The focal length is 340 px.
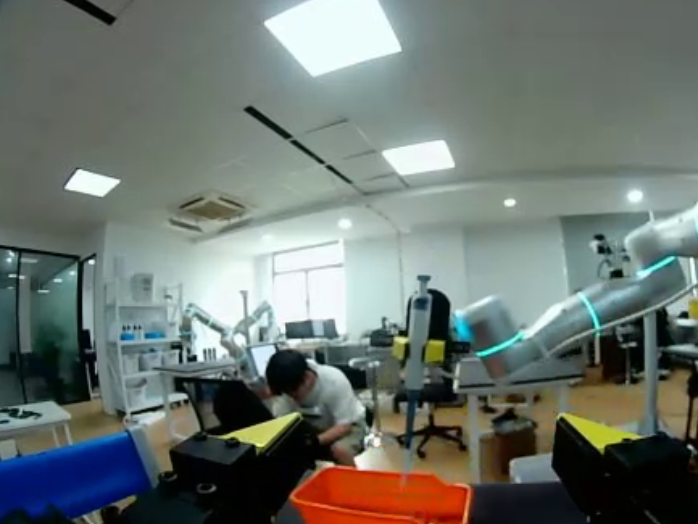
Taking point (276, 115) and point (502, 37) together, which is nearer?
point (502, 37)

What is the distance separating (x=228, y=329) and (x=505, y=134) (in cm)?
294.0

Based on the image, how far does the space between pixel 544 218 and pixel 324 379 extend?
15.024 ft

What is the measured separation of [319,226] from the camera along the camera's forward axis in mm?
5072

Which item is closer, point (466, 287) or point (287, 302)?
point (466, 287)

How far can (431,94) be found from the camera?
2.17 meters

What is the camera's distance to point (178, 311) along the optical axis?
467.5 cm

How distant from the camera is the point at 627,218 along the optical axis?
13.786 ft

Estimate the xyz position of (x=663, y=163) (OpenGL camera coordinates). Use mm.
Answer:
(3405, 1264, -2524)

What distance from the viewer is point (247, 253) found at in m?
6.33

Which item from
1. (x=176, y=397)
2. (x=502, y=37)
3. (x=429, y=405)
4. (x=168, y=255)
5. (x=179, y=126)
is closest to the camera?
(x=502, y=37)

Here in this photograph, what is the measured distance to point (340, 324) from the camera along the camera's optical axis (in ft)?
18.47

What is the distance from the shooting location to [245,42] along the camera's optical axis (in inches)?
62.69

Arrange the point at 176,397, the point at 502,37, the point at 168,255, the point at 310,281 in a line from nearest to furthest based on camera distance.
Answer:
the point at 502,37
the point at 176,397
the point at 168,255
the point at 310,281

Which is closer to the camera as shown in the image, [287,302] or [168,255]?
[168,255]

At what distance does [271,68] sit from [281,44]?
218mm

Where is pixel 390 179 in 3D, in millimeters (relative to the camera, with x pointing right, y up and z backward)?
(448, 931, -3782)

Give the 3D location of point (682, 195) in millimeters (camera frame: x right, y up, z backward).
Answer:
(4594, 1135, -3063)

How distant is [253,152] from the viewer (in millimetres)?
2904

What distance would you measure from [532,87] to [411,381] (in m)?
2.38

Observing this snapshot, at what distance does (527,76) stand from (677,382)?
3934 millimetres

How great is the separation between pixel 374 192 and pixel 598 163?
8.731 ft

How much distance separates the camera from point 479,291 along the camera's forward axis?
4932mm
